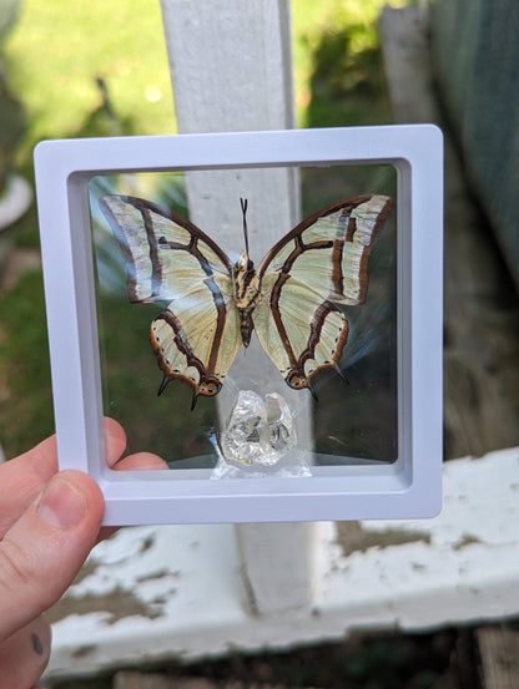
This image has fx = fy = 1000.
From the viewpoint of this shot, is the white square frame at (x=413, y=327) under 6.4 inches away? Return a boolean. false
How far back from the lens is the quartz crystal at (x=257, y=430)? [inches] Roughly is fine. 11 inches
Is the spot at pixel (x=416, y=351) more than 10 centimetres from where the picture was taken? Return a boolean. true
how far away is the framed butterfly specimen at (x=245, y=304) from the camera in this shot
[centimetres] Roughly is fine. 27 centimetres
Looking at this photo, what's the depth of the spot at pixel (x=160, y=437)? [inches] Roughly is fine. 11 inches
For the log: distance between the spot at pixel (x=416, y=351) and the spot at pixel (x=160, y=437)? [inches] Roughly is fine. 3 inches
